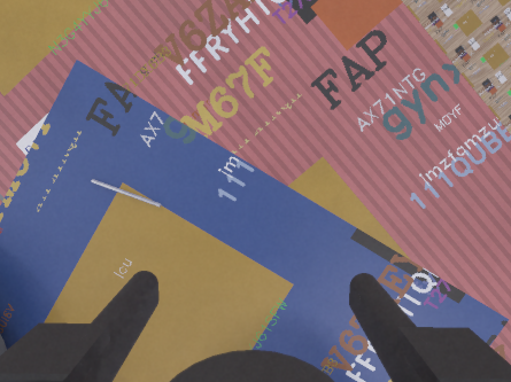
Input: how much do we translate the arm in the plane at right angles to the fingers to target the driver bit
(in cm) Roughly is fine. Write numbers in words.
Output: Left by ten centimetres, then up by three centimetres.
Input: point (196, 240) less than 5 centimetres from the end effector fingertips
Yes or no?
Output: No.
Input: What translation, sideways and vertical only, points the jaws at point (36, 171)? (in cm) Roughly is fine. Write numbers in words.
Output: Left by eighteen centimetres, then up by five centimetres.
